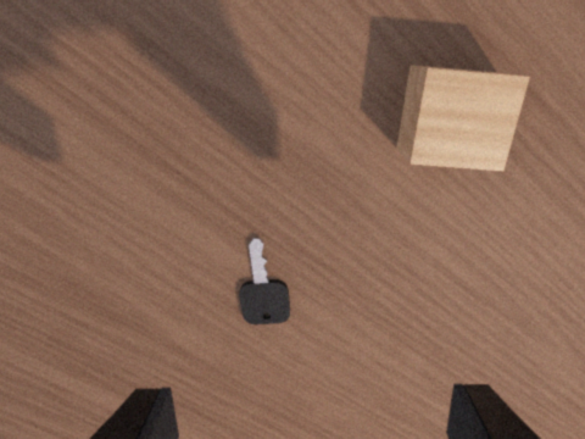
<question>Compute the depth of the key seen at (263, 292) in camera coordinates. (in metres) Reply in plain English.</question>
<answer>The key seen at (263, 292) has a depth from the camera of 0.185 m.</answer>
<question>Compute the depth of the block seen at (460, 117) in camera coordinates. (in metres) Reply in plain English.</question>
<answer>The block seen at (460, 117) has a depth from the camera of 0.131 m.</answer>
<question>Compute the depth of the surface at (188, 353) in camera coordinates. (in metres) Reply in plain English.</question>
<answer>The surface at (188, 353) has a depth from the camera of 0.206 m.</answer>
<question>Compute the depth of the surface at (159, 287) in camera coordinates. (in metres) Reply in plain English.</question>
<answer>The surface at (159, 287) has a depth from the camera of 0.190 m.</answer>
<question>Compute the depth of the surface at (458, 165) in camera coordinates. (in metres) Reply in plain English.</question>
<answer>The surface at (458, 165) has a depth from the camera of 0.137 m.</answer>
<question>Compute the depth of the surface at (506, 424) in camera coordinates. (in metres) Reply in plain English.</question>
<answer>The surface at (506, 424) has a depth from the camera of 0.086 m.</answer>
